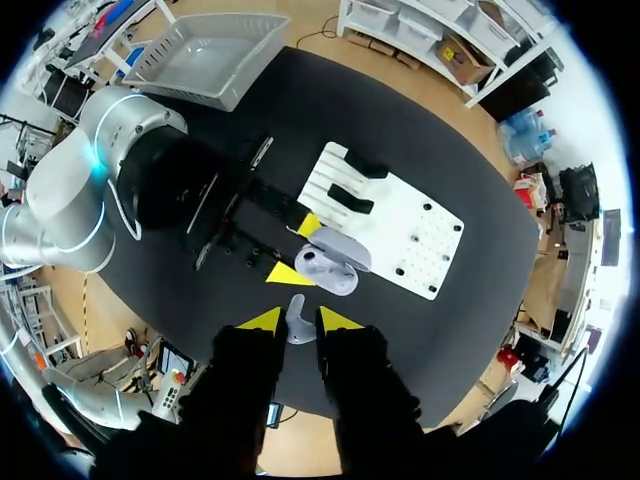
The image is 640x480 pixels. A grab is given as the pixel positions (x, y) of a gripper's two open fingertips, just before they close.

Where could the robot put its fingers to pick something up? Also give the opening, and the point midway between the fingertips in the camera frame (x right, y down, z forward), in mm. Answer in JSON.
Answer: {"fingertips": [[341, 213], [353, 189]], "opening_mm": 41, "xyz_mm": [60, -48, 312]}

